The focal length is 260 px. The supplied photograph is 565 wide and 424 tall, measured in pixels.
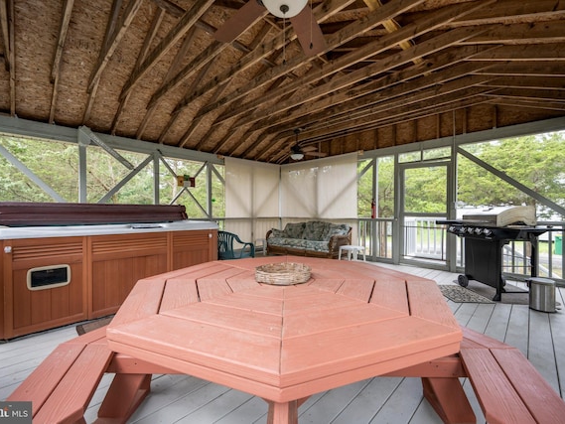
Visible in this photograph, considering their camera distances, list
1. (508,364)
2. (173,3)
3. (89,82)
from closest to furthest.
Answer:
1. (508,364)
2. (173,3)
3. (89,82)

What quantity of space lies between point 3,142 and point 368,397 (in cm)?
1348

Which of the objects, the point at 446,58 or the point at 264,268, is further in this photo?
the point at 446,58

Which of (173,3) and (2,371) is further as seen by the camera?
(173,3)

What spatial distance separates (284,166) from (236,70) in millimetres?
4580

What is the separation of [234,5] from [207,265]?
3.28 m

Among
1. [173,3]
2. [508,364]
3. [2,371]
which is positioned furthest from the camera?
[173,3]

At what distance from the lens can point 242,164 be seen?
25.0ft

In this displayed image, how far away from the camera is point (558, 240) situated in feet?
15.4

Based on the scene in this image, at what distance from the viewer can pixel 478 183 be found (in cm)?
567

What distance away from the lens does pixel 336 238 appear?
6.07 metres

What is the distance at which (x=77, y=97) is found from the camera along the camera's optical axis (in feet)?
15.0

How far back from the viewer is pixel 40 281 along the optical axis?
2.57m

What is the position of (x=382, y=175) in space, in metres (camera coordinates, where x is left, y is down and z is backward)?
(-2.67, -0.98, -7.06)

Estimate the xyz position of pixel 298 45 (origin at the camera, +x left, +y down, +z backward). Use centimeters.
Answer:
(-25, -261, -415)

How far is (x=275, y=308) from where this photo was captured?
3.61 ft

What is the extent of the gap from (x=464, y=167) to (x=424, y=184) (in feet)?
2.65

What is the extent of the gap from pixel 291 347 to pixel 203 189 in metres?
11.6

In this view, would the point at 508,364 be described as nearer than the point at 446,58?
Yes

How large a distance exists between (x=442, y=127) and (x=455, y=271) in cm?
302

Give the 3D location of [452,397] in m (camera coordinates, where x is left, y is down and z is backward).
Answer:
(-0.97, 1.06, -1.52)

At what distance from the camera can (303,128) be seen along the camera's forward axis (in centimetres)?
673

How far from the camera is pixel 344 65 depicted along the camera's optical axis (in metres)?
3.71
